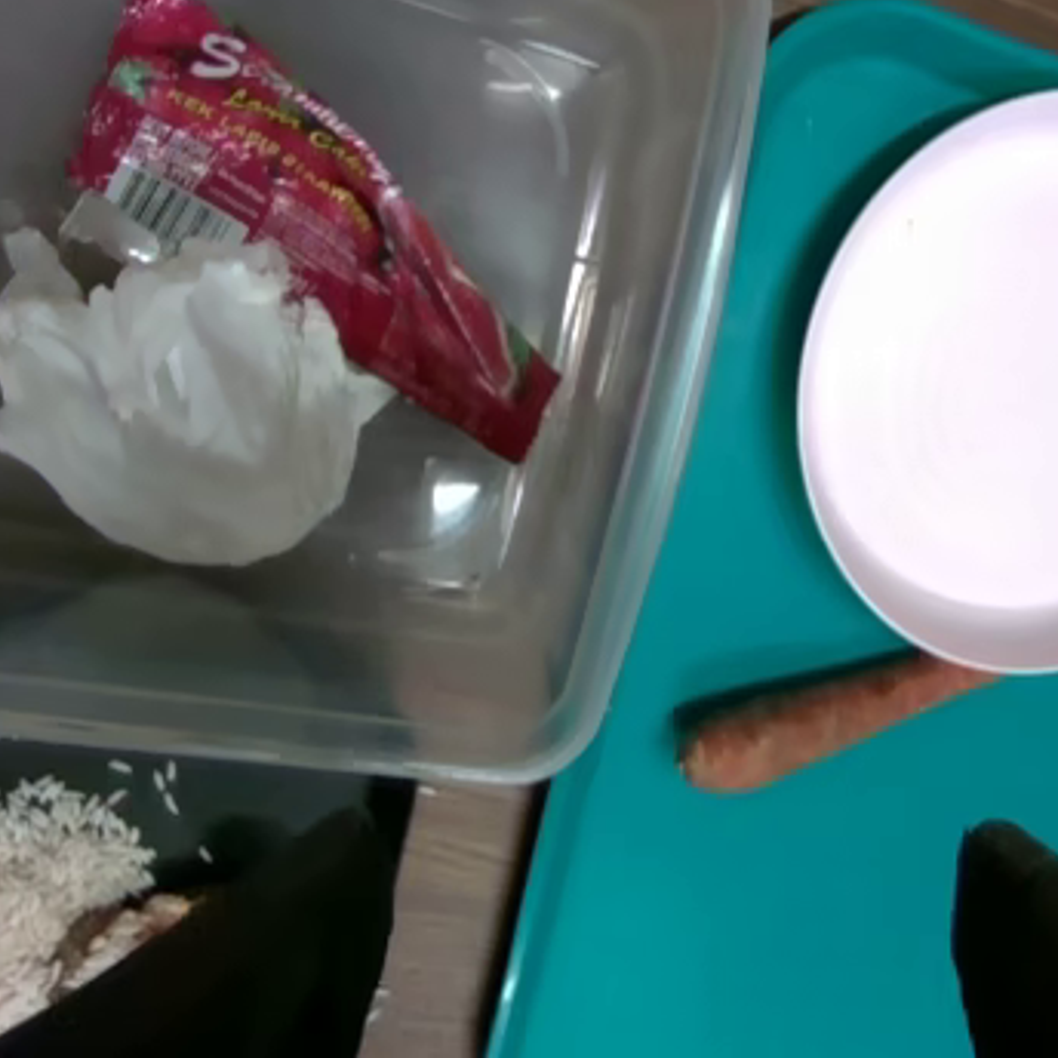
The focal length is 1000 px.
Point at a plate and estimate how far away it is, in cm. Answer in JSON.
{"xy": [1050, 367], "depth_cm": 33.8}
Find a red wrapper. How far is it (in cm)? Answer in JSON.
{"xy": [309, 210], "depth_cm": 26.0}
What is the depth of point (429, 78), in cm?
27.3
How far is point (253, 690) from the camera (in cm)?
22.3
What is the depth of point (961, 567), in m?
0.345
